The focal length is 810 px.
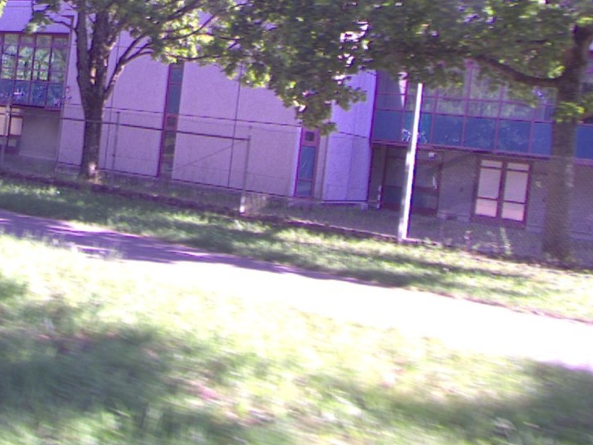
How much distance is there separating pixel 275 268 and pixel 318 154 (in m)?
19.9

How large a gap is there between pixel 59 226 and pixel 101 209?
240cm

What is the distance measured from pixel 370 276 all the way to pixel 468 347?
3237 mm

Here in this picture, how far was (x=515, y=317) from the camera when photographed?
8692mm

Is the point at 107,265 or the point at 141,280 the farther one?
the point at 107,265

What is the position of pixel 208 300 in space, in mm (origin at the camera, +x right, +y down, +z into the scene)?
(-756, 638, 6938)

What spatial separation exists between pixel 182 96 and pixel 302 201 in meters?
6.04

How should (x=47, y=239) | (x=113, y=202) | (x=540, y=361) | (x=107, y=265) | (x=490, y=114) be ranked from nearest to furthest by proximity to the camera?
(x=540, y=361) → (x=107, y=265) → (x=47, y=239) → (x=113, y=202) → (x=490, y=114)

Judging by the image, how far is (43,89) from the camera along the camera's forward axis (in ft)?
130

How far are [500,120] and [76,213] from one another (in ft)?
73.7

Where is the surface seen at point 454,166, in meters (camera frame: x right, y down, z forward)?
(6.12, -2.22, 34.14)

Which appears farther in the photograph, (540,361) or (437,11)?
(437,11)

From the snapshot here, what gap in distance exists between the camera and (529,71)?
16.9 metres

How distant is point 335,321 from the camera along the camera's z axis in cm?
683

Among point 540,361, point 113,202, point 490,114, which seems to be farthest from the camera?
point 490,114

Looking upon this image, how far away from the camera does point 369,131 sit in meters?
32.9

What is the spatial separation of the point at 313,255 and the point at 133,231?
2424 millimetres

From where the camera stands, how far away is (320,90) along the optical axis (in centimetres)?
1782

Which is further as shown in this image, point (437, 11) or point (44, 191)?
point (44, 191)

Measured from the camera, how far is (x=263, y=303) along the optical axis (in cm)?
687

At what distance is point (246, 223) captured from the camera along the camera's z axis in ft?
48.4

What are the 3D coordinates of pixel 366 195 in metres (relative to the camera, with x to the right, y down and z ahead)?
(2.67, -1.06, 33.60)

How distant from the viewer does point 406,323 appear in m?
7.20
